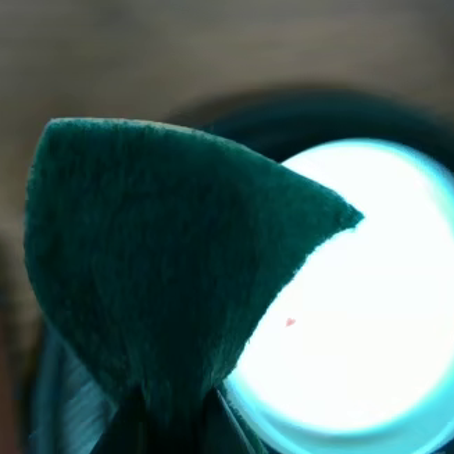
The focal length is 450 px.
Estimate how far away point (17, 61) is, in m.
0.254
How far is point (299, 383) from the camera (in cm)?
26.7
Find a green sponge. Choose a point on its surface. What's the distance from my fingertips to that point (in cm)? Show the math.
Where the fingertips would meet: at (168, 409), depth ≈ 9.5 cm
Green sponge: at (177, 227), depth ≈ 8.8 cm
Forward = object depth - fingertip depth = 8.8 - 9.5 = -0.7 cm
Right of the fingertips ≈ 0.2 cm
Down from the fingertips ≈ -3.8 cm
Distance = √(forward² + right² + down²) = √((-0.7)² + 0.2² + (-3.8)²) = 3.9 cm
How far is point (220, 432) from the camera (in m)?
0.071
